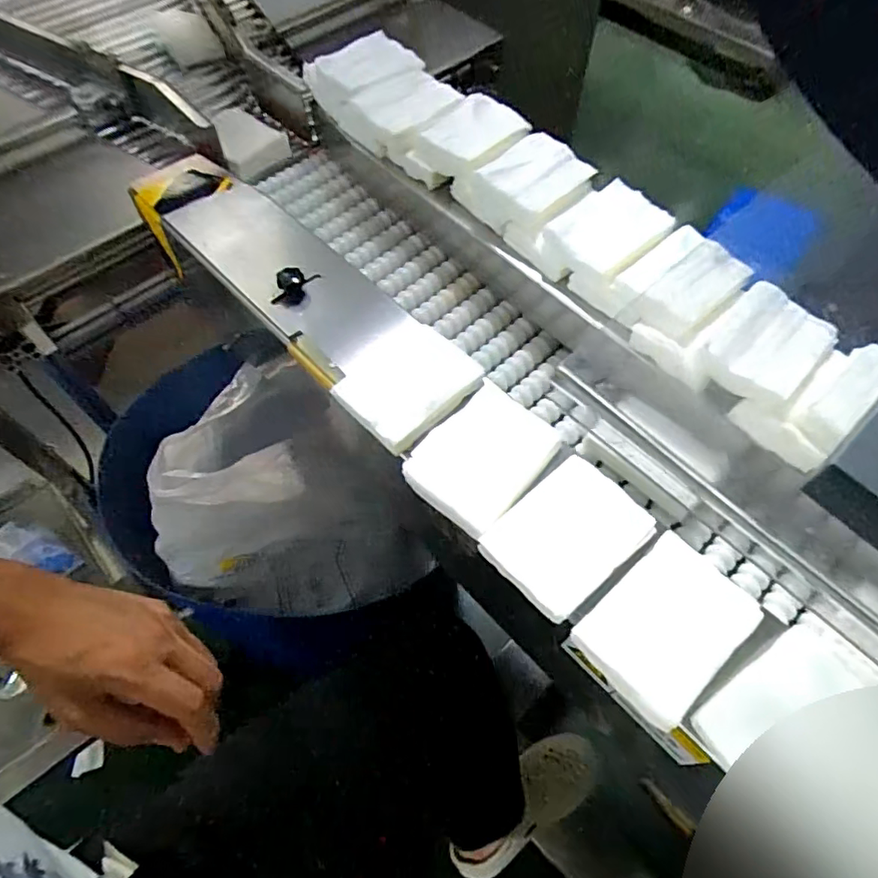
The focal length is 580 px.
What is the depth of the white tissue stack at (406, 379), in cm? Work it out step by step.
Edge pixels: (453, 343), (367, 430)
True span ≈ 9.5 cm
Span in pixels = √((453 − 367)² + (430 − 343)²) = 122 px
Distance from the camera = focal length × true span / span in pixels = 580 × 9.5 / 122 = 45.2 cm
